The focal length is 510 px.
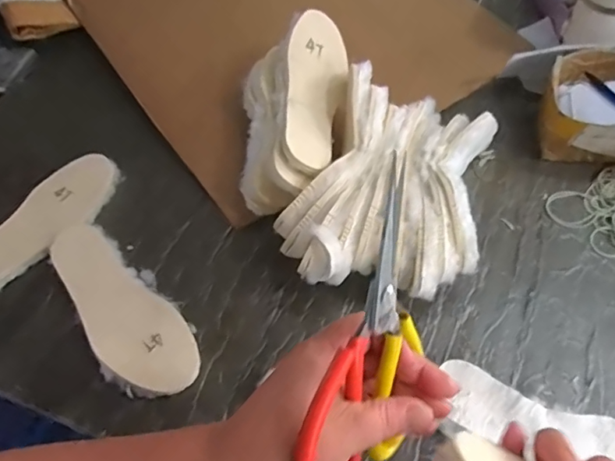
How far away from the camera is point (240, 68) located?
33.99 inches

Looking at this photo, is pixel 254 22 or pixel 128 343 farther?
pixel 254 22

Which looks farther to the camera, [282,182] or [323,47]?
[323,47]

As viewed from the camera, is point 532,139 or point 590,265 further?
point 532,139

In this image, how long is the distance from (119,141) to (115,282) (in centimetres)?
22.8

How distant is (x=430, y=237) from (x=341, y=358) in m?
0.30

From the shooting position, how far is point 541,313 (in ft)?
1.86

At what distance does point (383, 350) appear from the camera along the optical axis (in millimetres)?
296

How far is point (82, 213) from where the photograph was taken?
696 millimetres

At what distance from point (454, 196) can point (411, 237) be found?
0.233 ft

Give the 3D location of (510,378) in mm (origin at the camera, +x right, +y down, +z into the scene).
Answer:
(220, 160, 534)

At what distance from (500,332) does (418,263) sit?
13.9 cm

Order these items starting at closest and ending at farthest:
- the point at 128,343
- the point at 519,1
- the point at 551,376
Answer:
the point at 551,376, the point at 128,343, the point at 519,1

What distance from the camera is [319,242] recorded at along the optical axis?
1.771 feet

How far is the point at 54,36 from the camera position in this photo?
870 millimetres

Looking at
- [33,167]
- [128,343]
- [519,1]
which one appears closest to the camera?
[128,343]

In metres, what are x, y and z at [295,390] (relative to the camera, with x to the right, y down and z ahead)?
(-0.006, 0.087, 0.274)

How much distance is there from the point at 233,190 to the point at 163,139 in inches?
6.03

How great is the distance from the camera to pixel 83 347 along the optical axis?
1.976 ft

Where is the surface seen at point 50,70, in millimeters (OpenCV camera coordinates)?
(-404, -252, 833)

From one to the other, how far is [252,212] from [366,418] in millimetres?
435

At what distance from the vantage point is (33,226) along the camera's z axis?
676 mm

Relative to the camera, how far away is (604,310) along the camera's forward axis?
0.56 m
